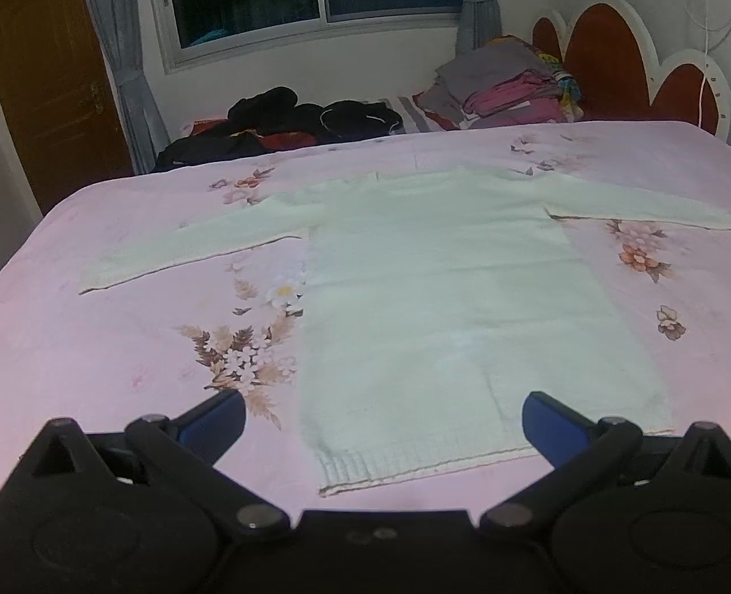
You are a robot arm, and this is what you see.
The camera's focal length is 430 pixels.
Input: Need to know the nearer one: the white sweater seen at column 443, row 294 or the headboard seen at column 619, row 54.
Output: white sweater
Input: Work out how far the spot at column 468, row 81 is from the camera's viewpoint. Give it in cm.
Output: 170.8
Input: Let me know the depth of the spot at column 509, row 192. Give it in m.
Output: 0.669
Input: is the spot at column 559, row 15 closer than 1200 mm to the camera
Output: no
